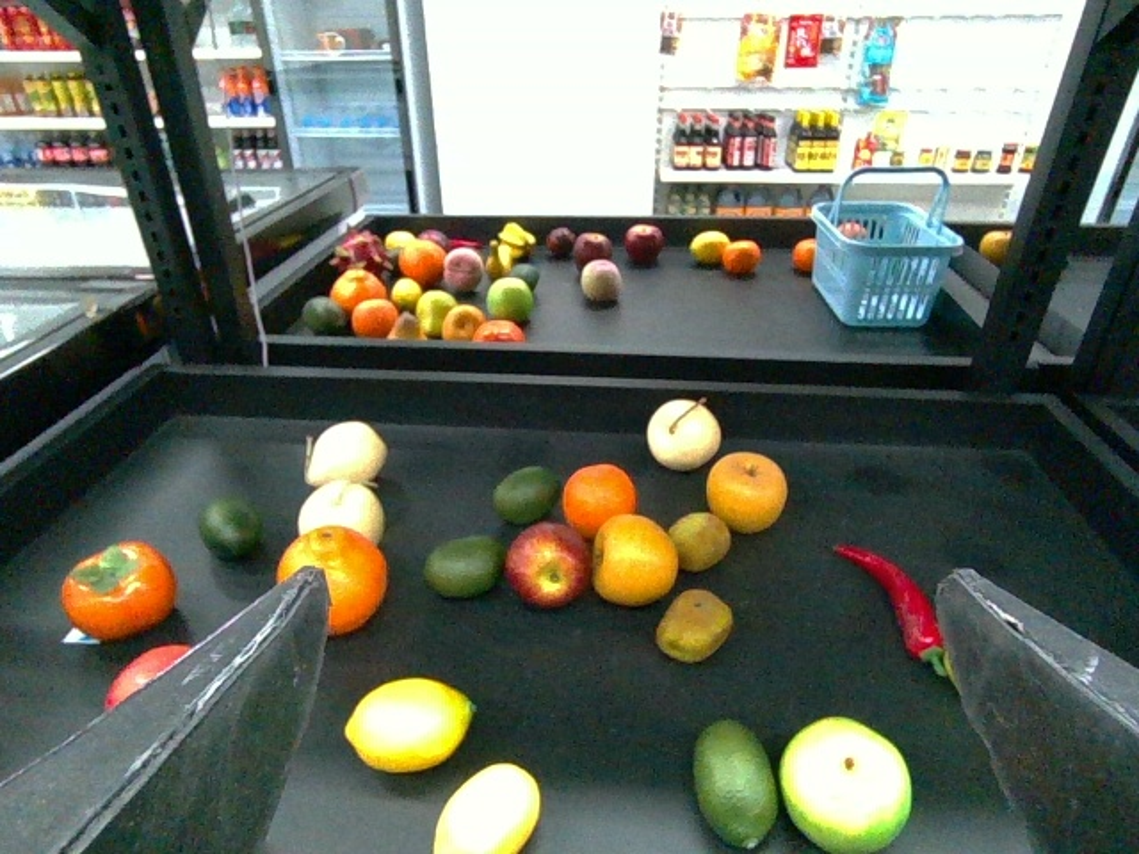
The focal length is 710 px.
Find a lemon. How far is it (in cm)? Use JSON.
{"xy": [411, 726], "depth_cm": 52.3}
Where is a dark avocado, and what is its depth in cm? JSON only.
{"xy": [465, 564], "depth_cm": 68.4}
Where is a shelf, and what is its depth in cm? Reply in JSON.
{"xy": [803, 669], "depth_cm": 61.6}
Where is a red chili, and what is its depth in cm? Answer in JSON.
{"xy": [899, 600], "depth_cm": 66.2}
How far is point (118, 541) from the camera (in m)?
0.80
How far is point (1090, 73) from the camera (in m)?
0.72
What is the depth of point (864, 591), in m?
0.70
